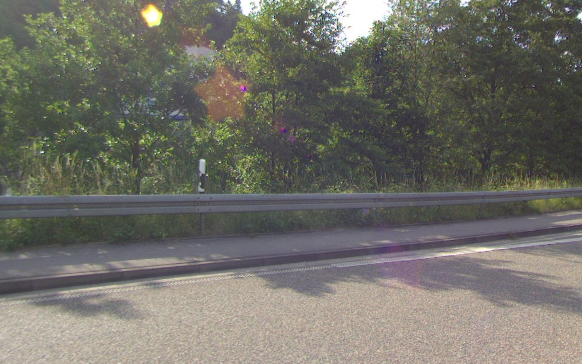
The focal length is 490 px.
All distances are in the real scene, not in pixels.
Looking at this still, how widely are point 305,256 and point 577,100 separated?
23.6m

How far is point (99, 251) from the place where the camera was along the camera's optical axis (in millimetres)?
7222

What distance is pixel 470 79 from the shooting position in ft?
83.1

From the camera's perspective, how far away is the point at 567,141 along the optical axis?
78.1 ft

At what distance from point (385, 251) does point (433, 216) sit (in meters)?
3.63

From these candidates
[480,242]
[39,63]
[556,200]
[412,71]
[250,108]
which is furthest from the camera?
[412,71]

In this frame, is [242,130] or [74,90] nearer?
[74,90]

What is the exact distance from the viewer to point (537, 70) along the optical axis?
2399 centimetres

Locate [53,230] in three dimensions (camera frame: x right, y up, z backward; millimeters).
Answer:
(-3536, -690, -7596)

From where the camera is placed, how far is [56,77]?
37.5 ft

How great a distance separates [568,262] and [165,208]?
21.7ft

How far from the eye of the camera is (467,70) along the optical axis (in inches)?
954

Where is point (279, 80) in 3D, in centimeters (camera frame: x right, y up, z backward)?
(-30, 270, -1348)

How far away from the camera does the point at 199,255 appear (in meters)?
7.11

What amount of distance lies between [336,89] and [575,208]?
29.0 ft

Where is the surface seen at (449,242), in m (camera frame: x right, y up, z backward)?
(3.15, -1.15, -9.46)

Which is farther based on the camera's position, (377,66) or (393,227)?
(377,66)

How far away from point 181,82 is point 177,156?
5.40 ft

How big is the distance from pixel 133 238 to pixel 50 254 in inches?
50.9

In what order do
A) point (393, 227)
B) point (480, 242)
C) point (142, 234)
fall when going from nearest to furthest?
point (142, 234), point (480, 242), point (393, 227)

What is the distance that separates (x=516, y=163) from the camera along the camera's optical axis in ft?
83.7

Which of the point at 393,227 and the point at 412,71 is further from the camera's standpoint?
the point at 412,71

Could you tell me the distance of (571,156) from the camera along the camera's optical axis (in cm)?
2522
